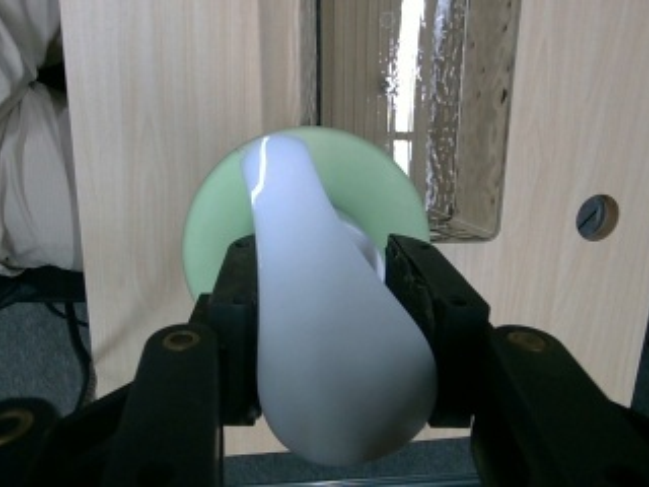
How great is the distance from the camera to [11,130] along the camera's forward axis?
0.391 m

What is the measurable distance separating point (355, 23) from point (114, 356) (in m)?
0.379

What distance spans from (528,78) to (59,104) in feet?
1.511

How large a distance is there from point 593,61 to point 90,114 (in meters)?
0.470

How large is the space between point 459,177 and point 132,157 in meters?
0.302

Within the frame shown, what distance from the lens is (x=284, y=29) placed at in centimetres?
37.9

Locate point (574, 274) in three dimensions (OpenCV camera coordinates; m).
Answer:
(0.265, 0.033, 0.488)

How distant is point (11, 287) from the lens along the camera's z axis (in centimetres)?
44.4

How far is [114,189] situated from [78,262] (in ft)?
0.365

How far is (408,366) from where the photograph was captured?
0.076 meters

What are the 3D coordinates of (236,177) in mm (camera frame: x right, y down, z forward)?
(-27, -20, 132)

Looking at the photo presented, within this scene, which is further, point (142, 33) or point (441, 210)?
point (441, 210)

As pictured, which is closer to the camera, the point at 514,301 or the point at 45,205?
the point at 45,205

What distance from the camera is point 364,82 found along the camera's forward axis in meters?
0.401

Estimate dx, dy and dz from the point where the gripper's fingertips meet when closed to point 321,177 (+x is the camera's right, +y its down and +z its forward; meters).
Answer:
(-0.001, -0.027, 0.028)

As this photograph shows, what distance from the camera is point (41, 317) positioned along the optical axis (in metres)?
0.926

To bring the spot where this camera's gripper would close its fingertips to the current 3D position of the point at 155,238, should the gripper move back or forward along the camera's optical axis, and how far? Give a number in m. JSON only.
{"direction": "forward", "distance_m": 0.280}

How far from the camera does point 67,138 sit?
410mm

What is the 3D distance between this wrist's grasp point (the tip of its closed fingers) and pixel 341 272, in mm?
28

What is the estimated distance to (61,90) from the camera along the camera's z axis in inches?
17.52

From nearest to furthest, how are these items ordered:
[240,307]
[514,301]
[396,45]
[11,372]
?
[240,307], [396,45], [514,301], [11,372]

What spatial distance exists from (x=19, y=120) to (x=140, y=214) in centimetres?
15.6

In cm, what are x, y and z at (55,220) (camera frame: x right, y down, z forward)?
(-26.0, -2.3, 40.7)

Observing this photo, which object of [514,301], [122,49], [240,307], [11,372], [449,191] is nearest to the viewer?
[240,307]

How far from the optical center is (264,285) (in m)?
0.084

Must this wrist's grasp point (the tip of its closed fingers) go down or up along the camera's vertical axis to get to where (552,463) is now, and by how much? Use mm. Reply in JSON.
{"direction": "down", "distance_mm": 19}

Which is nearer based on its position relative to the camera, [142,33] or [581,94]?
[142,33]
